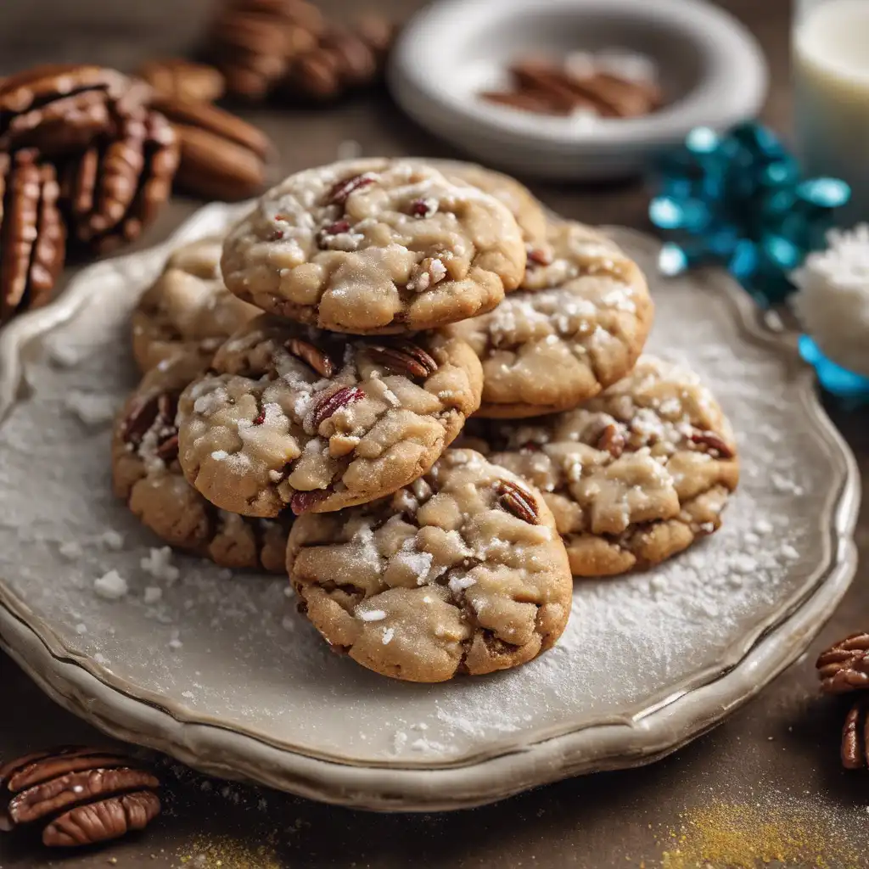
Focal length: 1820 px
Question: Does the pecan half on table at <120, 180> fit in 5 centimetres of space side to side?
Answer: Yes.

Question: narrower than 6 centimetres, the stack of cookies at <400, 406>?
Answer: No.

Question: Tell me how wide the shiny blue ornament at <741, 208> is. Give it in cm. Tell me briefly.
Answer: Something like 4.9 centimetres.

